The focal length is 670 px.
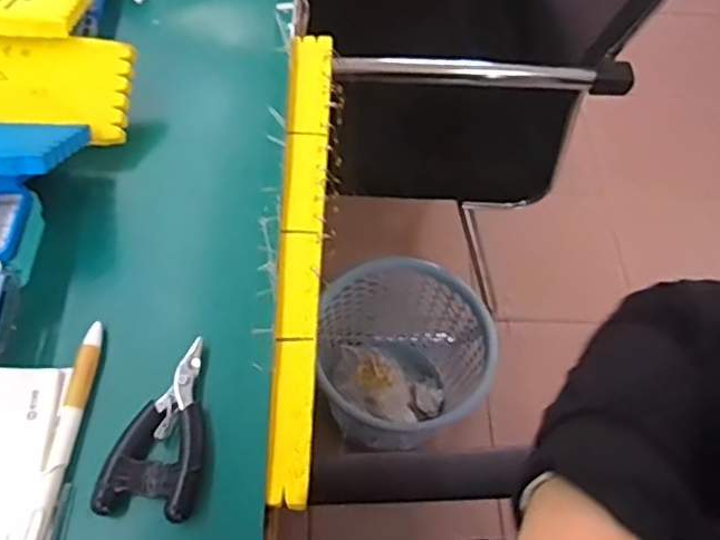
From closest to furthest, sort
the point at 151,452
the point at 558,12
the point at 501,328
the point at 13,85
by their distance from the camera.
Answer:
the point at 151,452 < the point at 13,85 < the point at 558,12 < the point at 501,328

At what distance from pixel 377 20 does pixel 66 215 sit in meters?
0.66

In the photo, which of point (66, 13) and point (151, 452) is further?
point (66, 13)

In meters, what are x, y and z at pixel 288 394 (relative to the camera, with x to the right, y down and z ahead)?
(-0.040, 0.069, 0.372)

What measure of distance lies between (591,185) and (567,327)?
332 mm

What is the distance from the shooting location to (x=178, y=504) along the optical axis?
326 millimetres

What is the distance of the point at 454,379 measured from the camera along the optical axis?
118.2 cm

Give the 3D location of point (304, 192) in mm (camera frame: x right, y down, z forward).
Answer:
(-37, -51, 446)

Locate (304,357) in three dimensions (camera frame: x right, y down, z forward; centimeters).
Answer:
(-3.2, 5.0, 38.5)

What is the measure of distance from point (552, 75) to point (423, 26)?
13.45 inches

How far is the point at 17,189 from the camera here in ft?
1.32

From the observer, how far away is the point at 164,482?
336 millimetres

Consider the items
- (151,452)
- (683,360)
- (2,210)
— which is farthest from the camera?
(2,210)

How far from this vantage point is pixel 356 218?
1.37 metres

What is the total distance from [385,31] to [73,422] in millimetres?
789

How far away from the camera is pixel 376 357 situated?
3.778 ft

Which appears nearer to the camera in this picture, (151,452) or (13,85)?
(151,452)

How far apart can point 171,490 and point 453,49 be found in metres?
0.85

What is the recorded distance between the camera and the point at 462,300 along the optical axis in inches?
40.65

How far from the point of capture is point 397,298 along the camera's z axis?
118.0cm

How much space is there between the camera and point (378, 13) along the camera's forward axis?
98.9 centimetres

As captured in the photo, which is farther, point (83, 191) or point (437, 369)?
point (437, 369)

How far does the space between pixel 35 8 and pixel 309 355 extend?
12.07 inches
